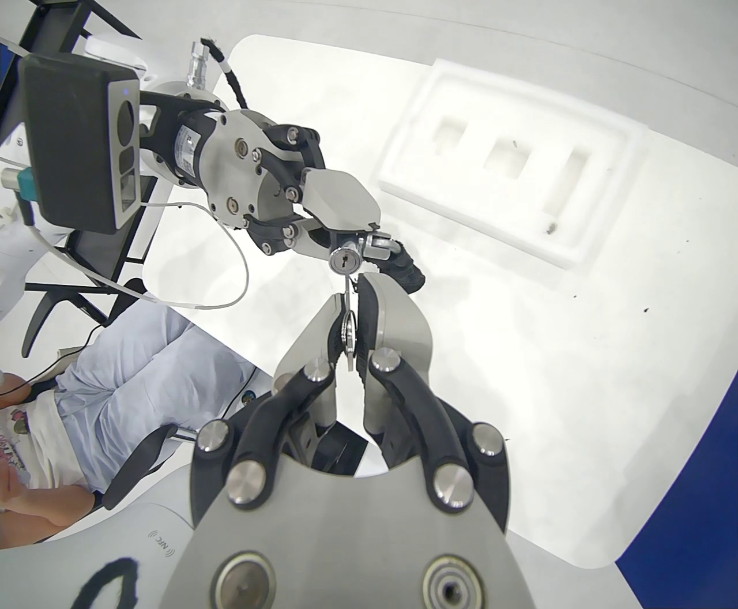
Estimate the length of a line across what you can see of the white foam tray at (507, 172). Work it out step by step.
Real span ≈ 31.7 cm
Edge pixels: (405, 111), (615, 201)
Apparent span = √((615 − 405)² + (201 − 111)²) = 228 px
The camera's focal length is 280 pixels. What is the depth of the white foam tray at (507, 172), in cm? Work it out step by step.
Depth = focal length × real span ÷ apparent span = 280 × 31.7 ÷ 228 = 38.9 cm
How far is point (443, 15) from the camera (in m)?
1.042
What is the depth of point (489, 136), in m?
0.389
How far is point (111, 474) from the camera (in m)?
0.612
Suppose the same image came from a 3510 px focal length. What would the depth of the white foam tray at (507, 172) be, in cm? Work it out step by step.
Depth = focal length × real span ÷ apparent span = 3510 × 31.7 ÷ 228 = 488.0 cm
